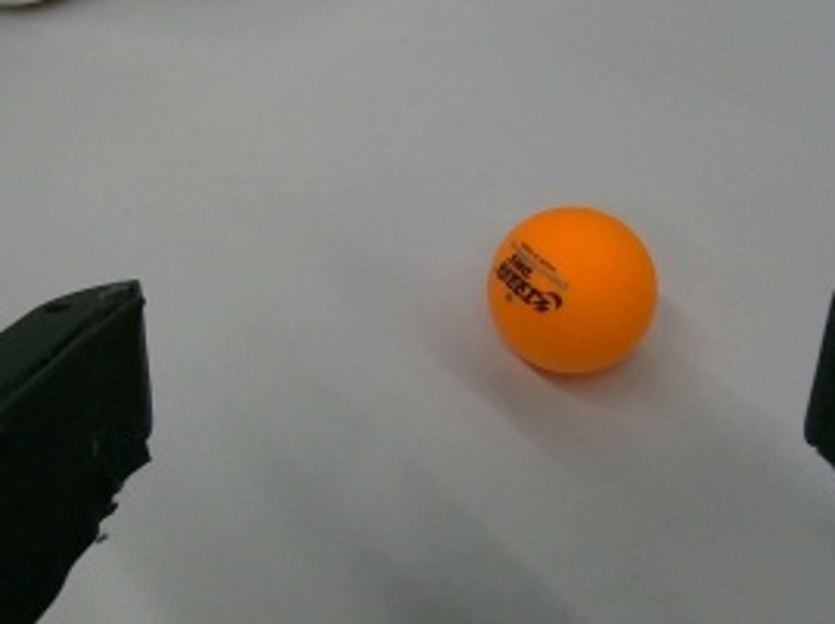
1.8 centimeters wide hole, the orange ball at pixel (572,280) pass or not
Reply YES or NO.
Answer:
NO
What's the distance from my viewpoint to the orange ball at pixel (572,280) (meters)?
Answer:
0.146
